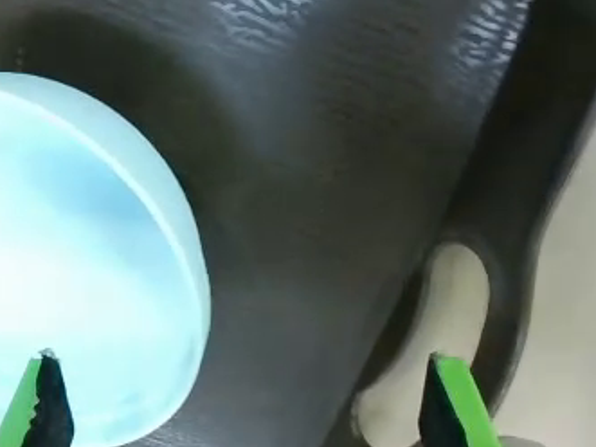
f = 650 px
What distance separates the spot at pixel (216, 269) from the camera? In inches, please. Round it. It's 8 inches away.
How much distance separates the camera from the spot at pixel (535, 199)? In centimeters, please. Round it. It's 16 centimeters away.
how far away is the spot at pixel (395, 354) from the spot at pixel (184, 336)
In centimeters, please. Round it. About 8 centimeters.
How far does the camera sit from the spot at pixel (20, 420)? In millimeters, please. 110 millimeters.
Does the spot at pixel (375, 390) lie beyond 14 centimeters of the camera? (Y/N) Y
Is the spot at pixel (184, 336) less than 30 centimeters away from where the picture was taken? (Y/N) Y
